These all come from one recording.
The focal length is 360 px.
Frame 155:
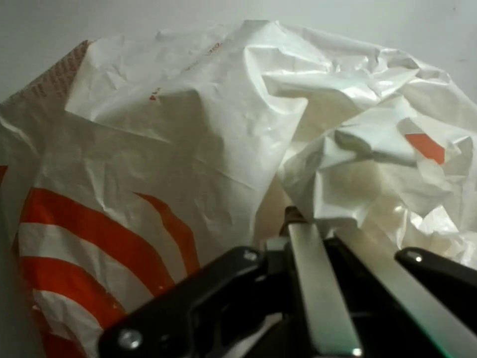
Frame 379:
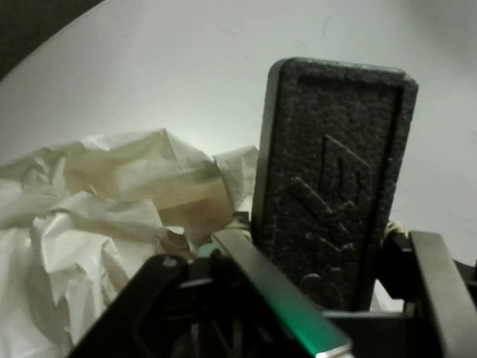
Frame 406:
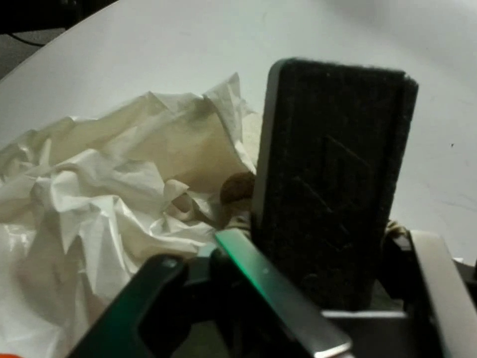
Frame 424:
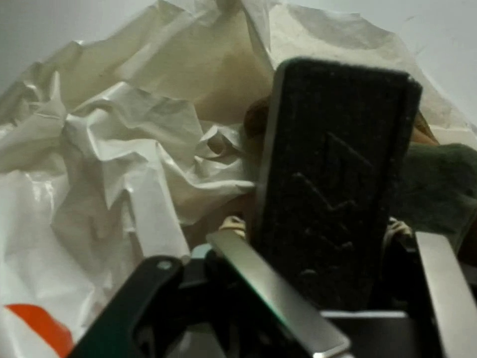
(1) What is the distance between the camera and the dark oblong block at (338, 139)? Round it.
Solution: 12 centimetres
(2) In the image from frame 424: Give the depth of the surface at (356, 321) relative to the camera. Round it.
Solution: 9 centimetres
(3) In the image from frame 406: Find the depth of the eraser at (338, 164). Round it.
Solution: 12 centimetres
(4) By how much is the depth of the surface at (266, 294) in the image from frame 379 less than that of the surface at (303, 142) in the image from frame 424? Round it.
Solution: 3 centimetres
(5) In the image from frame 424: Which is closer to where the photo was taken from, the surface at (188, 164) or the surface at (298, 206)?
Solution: the surface at (298, 206)
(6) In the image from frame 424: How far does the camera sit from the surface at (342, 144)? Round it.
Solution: 13 centimetres
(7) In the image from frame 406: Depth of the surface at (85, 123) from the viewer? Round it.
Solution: 23 centimetres
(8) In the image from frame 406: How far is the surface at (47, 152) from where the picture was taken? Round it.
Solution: 22 centimetres
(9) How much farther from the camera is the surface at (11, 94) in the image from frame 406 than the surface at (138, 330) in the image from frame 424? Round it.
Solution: 19 centimetres
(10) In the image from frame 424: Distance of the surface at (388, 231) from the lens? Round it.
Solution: 15 centimetres
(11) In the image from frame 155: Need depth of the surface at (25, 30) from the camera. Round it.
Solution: 29 centimetres
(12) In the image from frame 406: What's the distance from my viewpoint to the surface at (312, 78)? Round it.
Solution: 12 centimetres
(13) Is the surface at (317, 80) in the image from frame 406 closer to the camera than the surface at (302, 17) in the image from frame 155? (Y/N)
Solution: Y
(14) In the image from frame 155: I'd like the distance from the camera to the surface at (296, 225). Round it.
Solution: 15 centimetres
